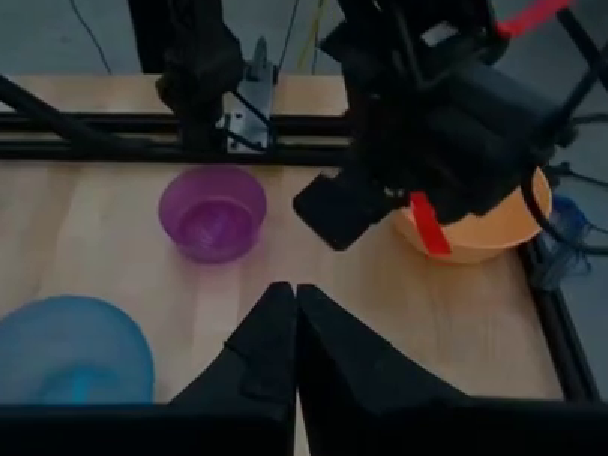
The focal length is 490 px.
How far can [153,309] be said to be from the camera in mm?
490

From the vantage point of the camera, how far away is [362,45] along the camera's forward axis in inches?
11.47

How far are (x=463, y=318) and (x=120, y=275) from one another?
358 millimetres

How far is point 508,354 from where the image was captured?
1.602 ft

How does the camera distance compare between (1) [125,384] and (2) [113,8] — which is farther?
(2) [113,8]

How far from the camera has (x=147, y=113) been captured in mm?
669

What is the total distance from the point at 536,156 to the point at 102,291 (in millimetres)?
417

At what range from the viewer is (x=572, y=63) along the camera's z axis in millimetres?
2032

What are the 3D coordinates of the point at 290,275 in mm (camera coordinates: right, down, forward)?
(-16, 51, 526)

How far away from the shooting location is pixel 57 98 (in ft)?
2.228

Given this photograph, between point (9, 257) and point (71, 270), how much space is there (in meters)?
0.079

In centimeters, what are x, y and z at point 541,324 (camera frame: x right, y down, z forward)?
(23.0, 9.5, 51.0)

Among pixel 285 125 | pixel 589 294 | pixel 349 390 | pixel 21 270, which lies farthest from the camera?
pixel 589 294

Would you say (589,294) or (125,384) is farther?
(589,294)

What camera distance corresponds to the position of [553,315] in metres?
0.502

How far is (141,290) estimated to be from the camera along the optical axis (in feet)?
1.647

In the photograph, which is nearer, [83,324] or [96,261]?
[83,324]

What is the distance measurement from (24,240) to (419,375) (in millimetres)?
575

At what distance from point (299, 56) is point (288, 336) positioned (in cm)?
207.8

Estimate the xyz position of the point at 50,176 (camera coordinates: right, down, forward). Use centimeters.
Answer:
(-32.9, -6.7, 59.2)

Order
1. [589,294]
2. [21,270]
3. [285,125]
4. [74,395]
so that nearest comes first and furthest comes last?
[74,395] < [21,270] < [285,125] < [589,294]

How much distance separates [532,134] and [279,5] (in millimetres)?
2245

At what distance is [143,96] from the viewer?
2.260 ft
